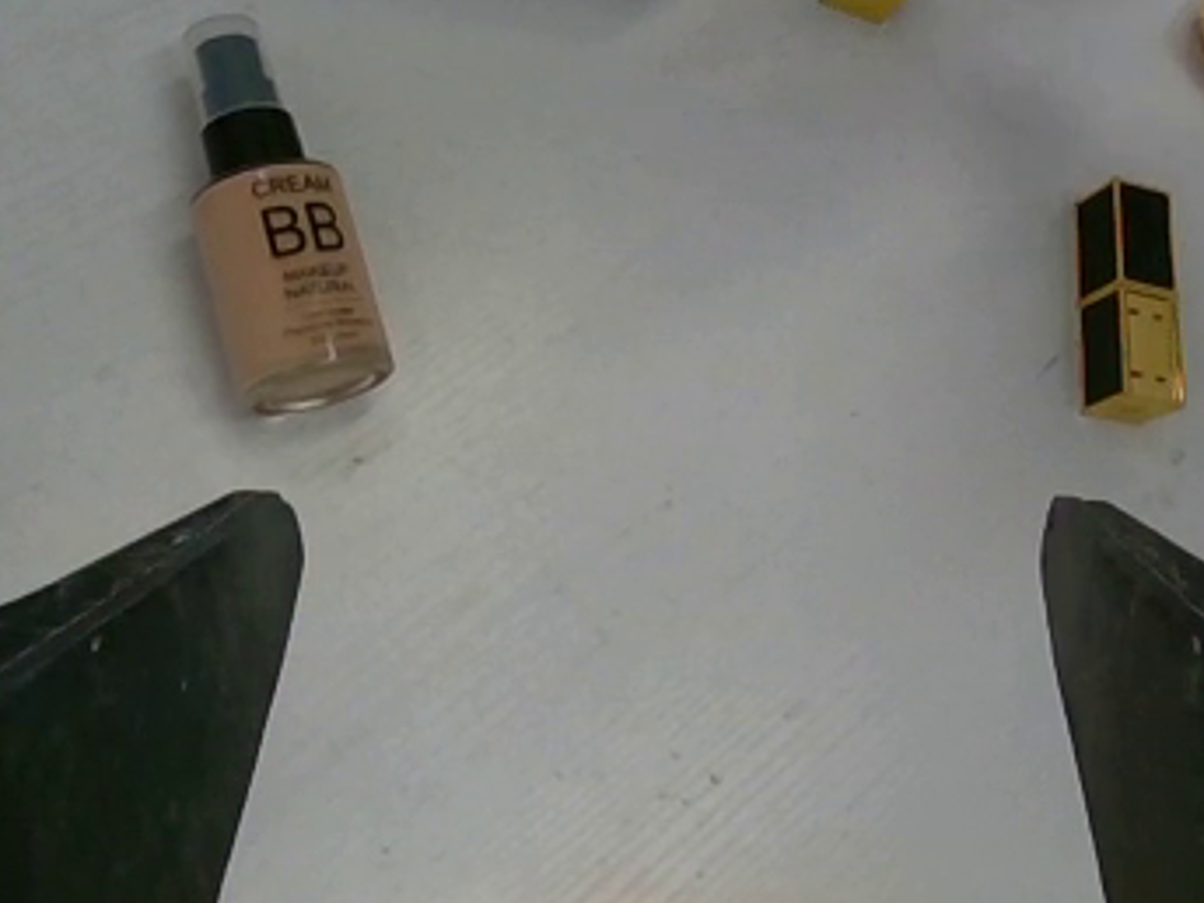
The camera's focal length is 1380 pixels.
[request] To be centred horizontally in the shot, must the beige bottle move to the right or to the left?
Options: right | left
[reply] right
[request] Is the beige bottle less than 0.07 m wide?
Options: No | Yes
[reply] Yes
